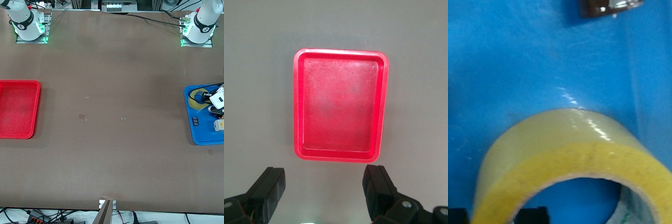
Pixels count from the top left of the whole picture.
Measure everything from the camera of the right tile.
Query: distance from camera to the tape @ [592, 159]?
[1] 14.1 cm [2] 29.8 cm [3] 63.0 cm [4] 6.7 cm
Result: [1]
Query: Point [542, 1] and the tape @ [592, 159]: distance?
[1] 8.3 cm [2] 4.4 cm
Result: [1]
Query: Taking 7 cm as the threshold, is point [503, 30] beyond it from the camera?
[1] Yes [2] No
Result: [1]
Query: Estimate depth: point [464, 193].
[1] 18.9 cm [2] 9.6 cm
Result: [1]
Query: Using depth, how far is point [469, 196] from point [666, 120]?
[1] 12.2 cm [2] 19.9 cm
Result: [1]
Query: What distance is there between point [464, 193] and point [498, 84]?
[1] 23.4 cm [2] 10.7 cm [3] 15.8 cm [4] 7.2 cm
Result: [4]
Query: What's the camera's distance to point [666, 120]?
[1] 27.8 cm [2] 44.0 cm [3] 17.6 cm [4] 69.5 cm
Result: [3]
